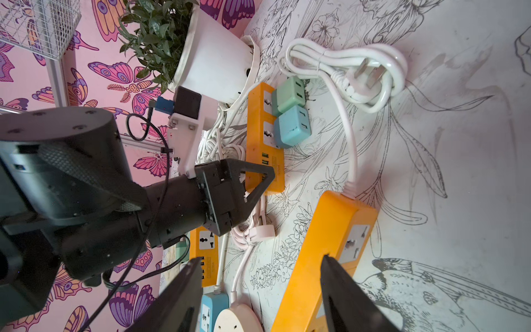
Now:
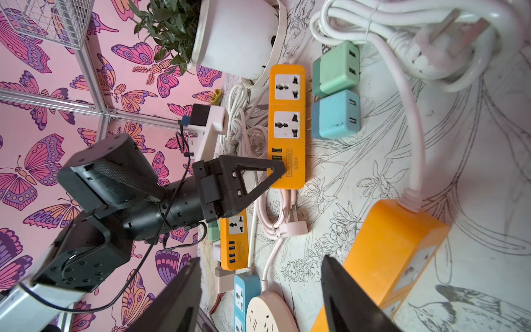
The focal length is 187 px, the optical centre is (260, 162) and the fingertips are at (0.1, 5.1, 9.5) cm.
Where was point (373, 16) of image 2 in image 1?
[321, 59]
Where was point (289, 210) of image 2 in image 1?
[259, 217]
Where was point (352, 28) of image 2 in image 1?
[308, 67]
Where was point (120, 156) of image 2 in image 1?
[95, 144]
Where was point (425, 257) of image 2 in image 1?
[361, 235]
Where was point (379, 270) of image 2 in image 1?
[327, 246]
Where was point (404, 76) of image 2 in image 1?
[341, 100]
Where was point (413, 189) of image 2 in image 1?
[350, 182]
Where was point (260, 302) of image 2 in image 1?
[229, 314]
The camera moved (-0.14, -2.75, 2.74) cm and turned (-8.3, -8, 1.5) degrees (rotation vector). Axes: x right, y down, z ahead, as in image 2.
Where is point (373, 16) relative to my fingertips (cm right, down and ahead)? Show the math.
In image 1: (321, 59)
Lens distortion: small
Without the rotation = (321, 59) rotated by (8.3, 8, -1.5) degrees = (356, 10)
Shift in x = 356 - 373 = -17 px
Pixels from centre = 356 - 260 = 96 px
Depth = (focal length * move right - pixels from centre * move ahead) / shift = (187 * (-0.14) - 96 * 2.74) / (-17) = (-26.18 - 263.04) / (-17) = -289.22 / (-17) = 17.0 cm
Right of the camera: about 10.3 cm
Down from the camera: about -12.4 cm
From the fingertips = (right, down, depth) - fingertips = (10.3, -12.4, 17.0) - (0.1, 5.1, 9.5) = (10.2, -17.5, 7.5) cm
Would the fingertips close on that exact spot? no
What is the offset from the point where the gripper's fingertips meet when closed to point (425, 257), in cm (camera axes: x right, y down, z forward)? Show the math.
In image 1: (361, 235)
Lens distortion: small
Without the rotation = (361, 235) rotated by (8.3, 8, -1.5) degrees = (394, 207)
Shift in y = 207 - 257 = -50 px
Pixels from centre = 207 - 162 = 45 px
Depth = (focal length * move down - pixels from centre * move ahead) / shift = (187 * (-2.75) - 45 * 2.74) / (-50) = (-514.25 - 123.3) / (-50) = -637.55 / (-50) = 12.8 cm
Right of the camera: about 11.3 cm
Down from the camera: about 6.1 cm
From the fingertips = (right, down, depth) - fingertips = (11.3, 6.1, 12.8) - (0.1, 5.1, 9.5) = (11.2, 1.0, 3.3) cm
Would the fingertips close on that exact spot? no
